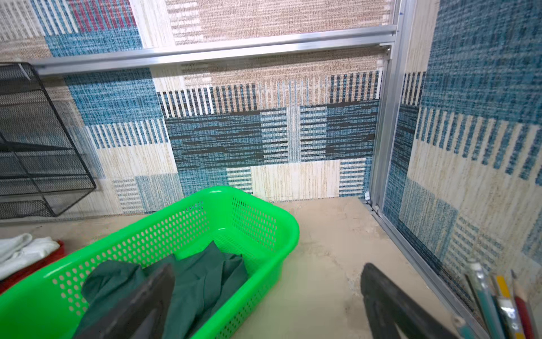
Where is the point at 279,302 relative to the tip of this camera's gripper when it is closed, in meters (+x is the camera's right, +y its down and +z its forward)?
(0.019, 0.151, 0.211)

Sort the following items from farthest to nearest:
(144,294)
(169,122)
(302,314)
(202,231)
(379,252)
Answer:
(169,122) > (202,231) > (379,252) > (302,314) > (144,294)

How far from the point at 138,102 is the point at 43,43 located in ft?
0.700

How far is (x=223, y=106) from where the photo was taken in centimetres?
48.6

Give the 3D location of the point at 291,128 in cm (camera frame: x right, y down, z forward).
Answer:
(6.1, -9.7, 50.6)

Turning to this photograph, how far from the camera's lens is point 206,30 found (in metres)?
0.420

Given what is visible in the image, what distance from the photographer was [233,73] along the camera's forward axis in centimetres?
45.8

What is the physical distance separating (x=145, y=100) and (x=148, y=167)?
0.173 meters

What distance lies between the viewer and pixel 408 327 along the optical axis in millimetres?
64

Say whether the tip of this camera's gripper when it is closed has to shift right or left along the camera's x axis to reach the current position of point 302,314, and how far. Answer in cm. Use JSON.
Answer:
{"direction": "right", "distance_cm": 5.3}

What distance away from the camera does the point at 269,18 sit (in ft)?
1.355

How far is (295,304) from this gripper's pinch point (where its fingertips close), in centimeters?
25.9

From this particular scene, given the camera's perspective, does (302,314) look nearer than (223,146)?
Yes

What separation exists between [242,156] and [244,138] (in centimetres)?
4.7

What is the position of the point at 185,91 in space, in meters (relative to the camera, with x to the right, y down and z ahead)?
(-0.206, -0.177, 0.474)

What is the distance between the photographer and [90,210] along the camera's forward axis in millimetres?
586

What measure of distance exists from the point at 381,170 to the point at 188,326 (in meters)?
0.524

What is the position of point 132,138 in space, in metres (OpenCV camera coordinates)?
(-0.368, -0.075, 0.517)

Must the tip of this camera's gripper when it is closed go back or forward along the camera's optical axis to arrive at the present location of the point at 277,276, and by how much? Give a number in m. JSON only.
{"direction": "forward", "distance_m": 0.229}

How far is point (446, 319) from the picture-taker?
265mm

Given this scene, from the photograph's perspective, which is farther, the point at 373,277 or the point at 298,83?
the point at 298,83

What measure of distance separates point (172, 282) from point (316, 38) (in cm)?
45.7

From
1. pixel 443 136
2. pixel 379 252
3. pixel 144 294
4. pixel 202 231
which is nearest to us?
pixel 144 294

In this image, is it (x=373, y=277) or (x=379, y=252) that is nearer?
(x=373, y=277)

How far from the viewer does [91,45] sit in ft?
1.412

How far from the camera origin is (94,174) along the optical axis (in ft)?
1.808

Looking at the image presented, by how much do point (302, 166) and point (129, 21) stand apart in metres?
0.511
